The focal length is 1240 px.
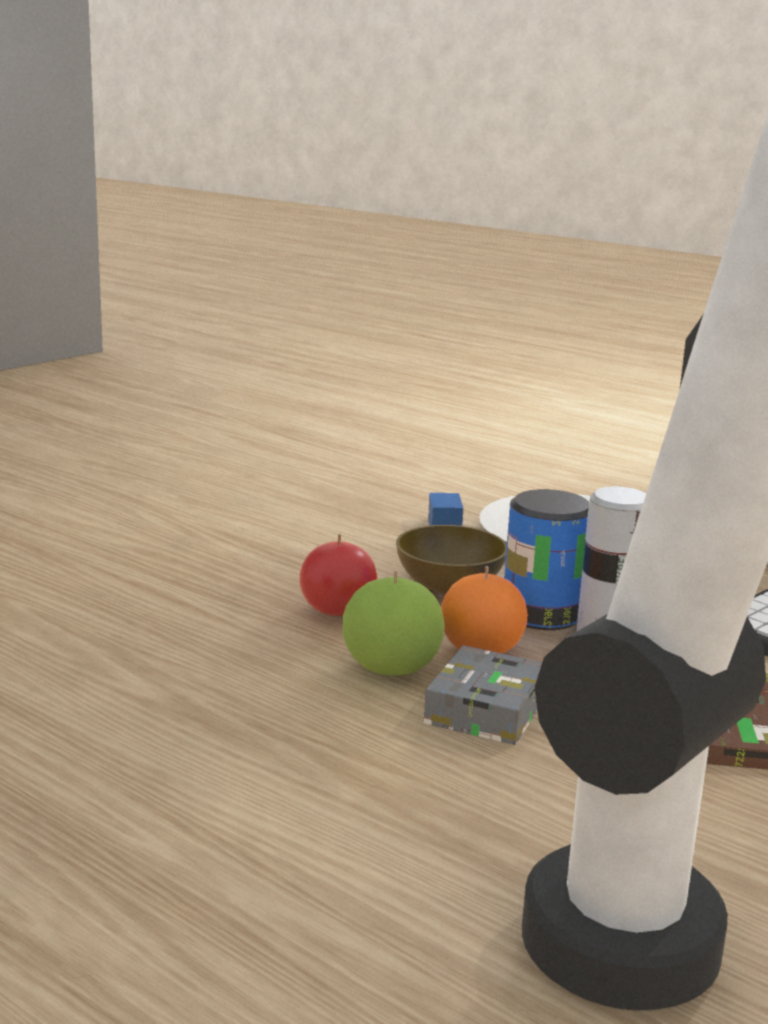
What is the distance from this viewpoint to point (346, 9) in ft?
13.242

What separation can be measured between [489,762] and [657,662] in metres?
0.318

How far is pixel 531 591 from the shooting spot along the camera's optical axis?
3.568 feet

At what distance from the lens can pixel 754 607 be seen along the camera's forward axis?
3.685 feet

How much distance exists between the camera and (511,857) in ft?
2.563

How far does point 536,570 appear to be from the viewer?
1.079 metres

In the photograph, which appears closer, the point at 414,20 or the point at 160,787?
the point at 160,787

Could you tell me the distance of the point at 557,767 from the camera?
88.4 centimetres

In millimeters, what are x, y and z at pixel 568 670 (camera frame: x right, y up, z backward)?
(93, -80, -625)

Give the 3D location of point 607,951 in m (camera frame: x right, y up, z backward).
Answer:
(0.117, -0.230, -0.649)

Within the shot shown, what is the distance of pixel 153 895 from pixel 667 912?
296 millimetres

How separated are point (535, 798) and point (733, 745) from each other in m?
0.158

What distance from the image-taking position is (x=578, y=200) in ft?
12.081

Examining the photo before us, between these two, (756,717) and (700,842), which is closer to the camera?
(700,842)

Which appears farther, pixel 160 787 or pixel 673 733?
pixel 160 787

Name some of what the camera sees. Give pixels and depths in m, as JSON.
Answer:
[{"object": "bowl", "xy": [449, 551], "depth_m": 1.223}, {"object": "box", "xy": [484, 695], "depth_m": 0.920}]

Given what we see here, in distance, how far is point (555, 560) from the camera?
3.523ft

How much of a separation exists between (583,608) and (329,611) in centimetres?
22.1
